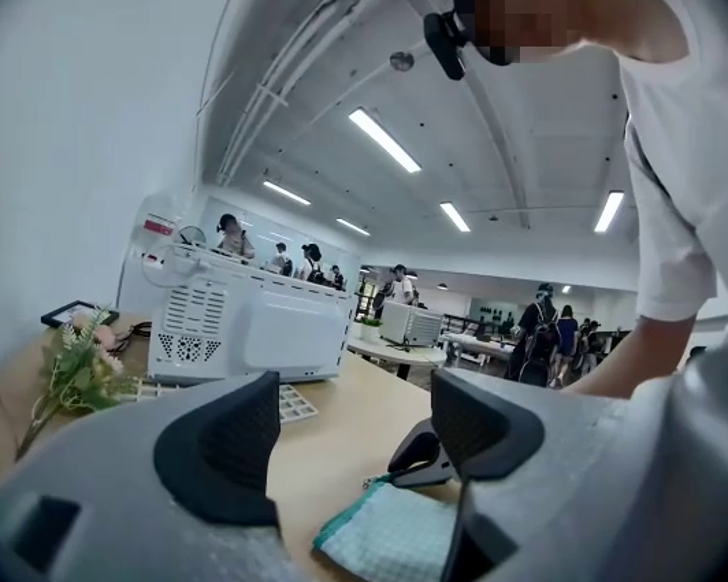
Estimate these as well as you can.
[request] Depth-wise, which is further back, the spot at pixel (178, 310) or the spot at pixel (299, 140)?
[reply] the spot at pixel (299, 140)
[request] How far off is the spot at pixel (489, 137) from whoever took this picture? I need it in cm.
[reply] 236 centimetres
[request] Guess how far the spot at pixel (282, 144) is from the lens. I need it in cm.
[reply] 364 centimetres
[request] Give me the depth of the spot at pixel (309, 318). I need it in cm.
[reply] 46 centimetres
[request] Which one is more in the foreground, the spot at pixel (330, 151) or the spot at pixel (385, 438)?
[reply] the spot at pixel (385, 438)
